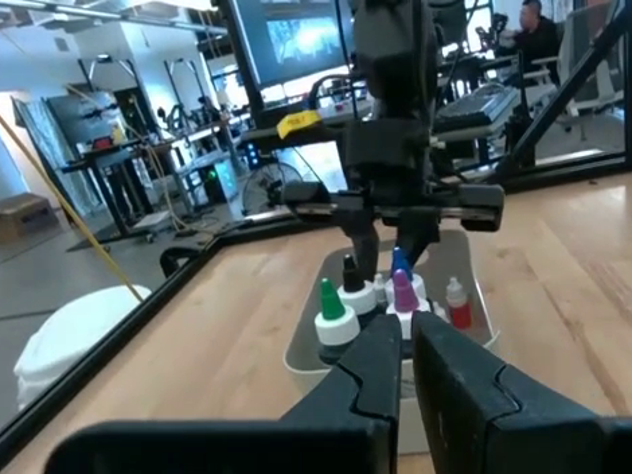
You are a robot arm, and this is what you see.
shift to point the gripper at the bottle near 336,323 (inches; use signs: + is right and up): (-1.0, -3.3)
